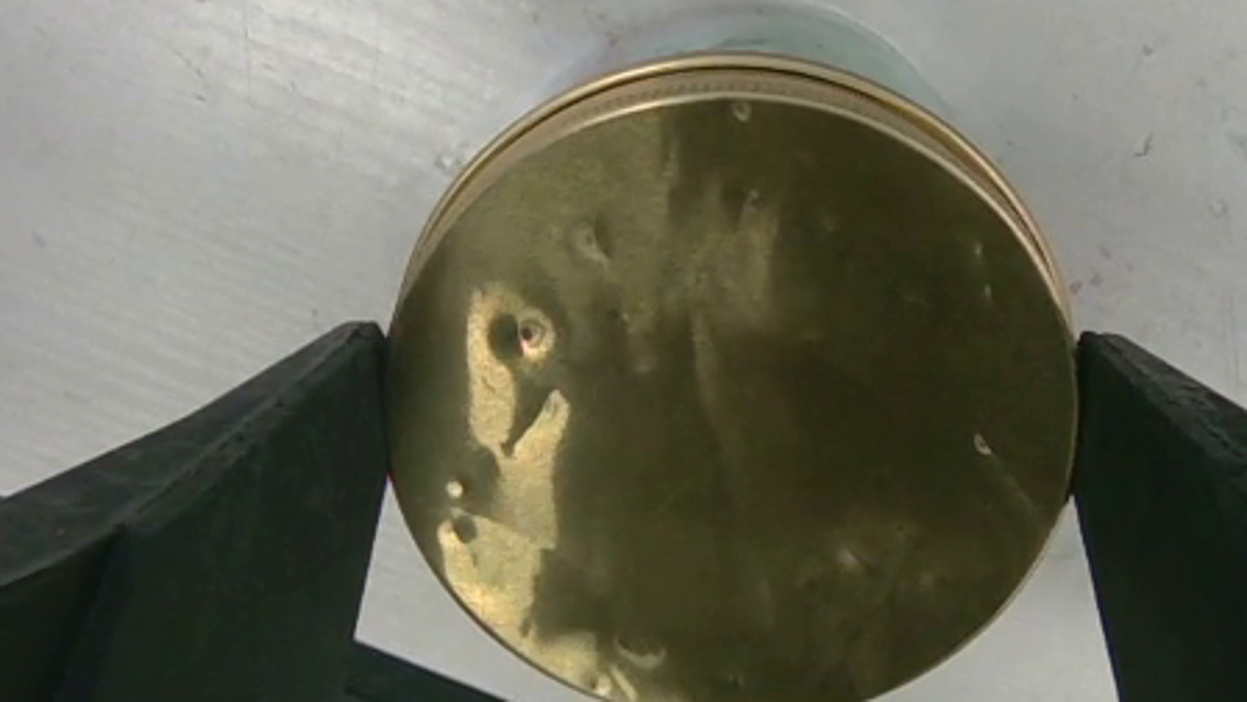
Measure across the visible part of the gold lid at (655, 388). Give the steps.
True size ~ 7.7 cm
Edge pixels: (391, 388), (1075, 388)
Size in pixels = 1075 - 391 = 684 px
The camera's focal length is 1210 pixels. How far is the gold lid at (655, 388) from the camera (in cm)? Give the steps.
Depth = focal length * true size / size in pixels = 1210 * 7.7 / 684 = 13.6 cm
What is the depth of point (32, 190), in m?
0.200
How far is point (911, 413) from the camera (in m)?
0.135
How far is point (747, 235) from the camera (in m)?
0.130
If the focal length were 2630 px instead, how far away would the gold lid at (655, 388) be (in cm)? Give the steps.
Depth = focal length * true size / size in pixels = 2630 * 7.7 / 684 = 29.6 cm
